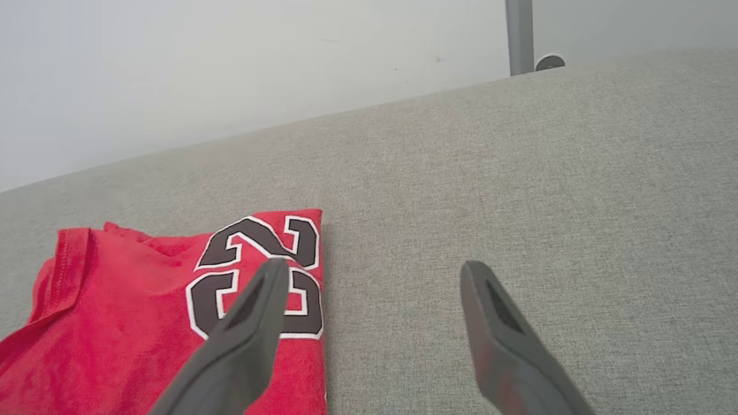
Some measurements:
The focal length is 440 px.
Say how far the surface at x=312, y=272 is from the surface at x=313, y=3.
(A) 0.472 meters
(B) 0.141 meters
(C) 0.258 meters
A
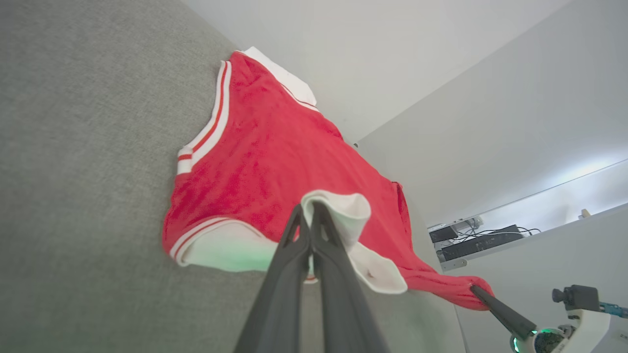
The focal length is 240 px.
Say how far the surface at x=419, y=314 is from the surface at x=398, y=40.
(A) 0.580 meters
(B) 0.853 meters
A
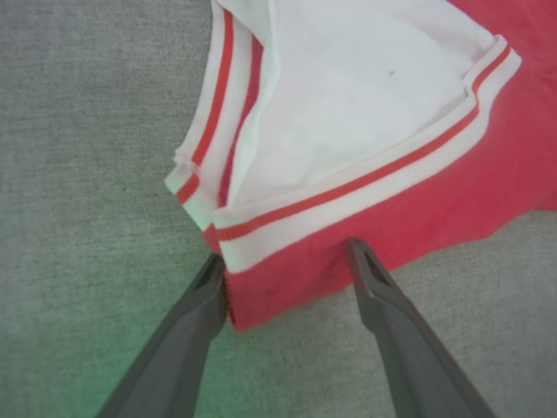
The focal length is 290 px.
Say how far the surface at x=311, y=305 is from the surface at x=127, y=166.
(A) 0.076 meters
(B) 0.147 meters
A
